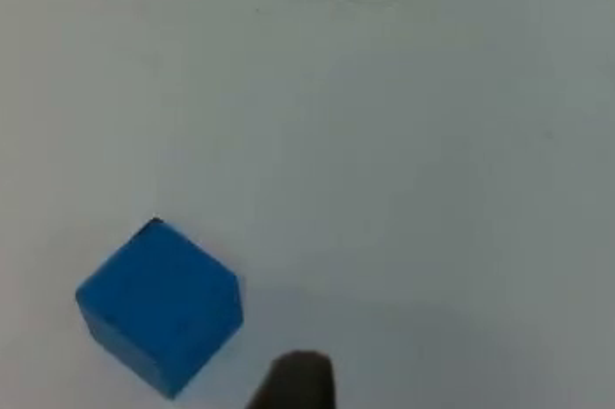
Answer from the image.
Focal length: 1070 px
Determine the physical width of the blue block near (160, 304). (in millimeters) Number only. 64
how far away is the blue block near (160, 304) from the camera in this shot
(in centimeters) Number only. 46.0
